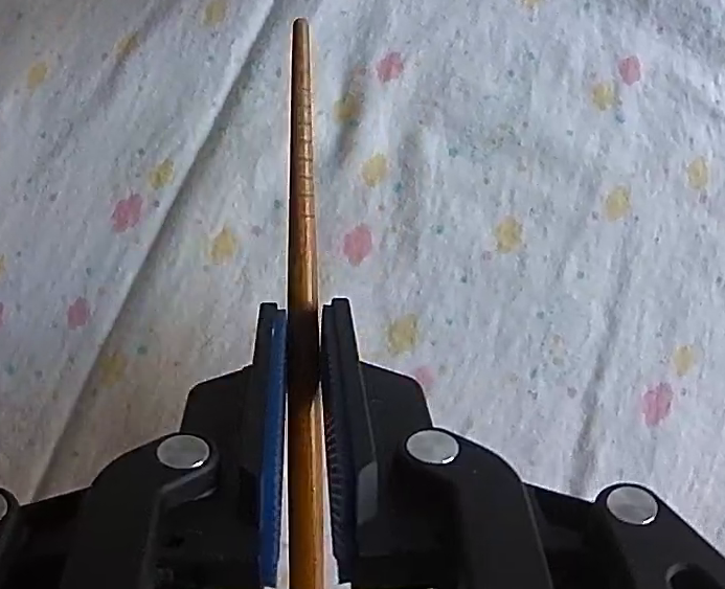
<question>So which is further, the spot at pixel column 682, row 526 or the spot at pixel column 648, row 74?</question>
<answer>spot at pixel column 648, row 74</answer>
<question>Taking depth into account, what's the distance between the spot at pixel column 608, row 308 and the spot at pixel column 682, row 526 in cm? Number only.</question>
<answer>8.9</answer>
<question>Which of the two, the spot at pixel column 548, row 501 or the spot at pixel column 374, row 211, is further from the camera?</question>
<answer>spot at pixel column 374, row 211</answer>
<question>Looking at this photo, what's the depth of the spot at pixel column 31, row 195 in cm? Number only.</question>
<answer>16.3</answer>
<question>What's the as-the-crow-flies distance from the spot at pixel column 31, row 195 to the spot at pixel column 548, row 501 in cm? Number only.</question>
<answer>15.3</answer>
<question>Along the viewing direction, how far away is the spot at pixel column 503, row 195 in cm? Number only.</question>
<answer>16.0</answer>
